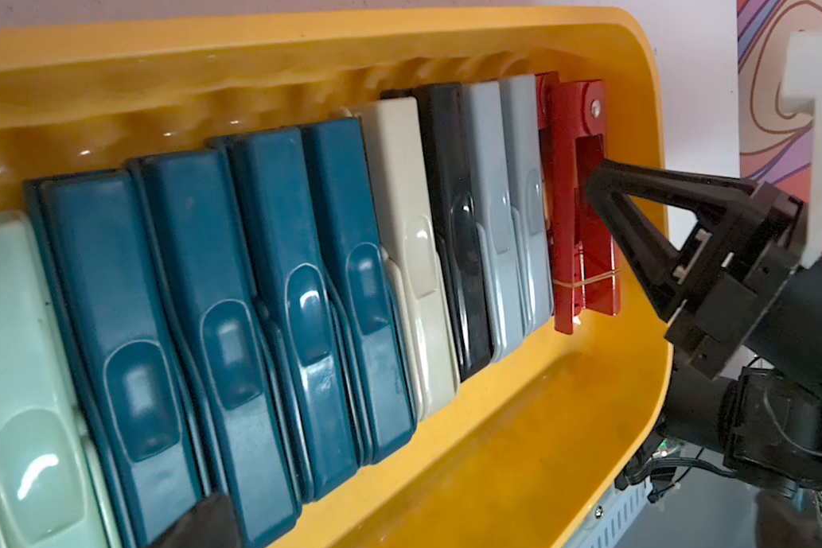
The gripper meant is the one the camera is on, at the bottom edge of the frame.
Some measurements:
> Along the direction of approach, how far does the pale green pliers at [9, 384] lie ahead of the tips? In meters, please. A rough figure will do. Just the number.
0.05
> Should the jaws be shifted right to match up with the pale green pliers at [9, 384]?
No
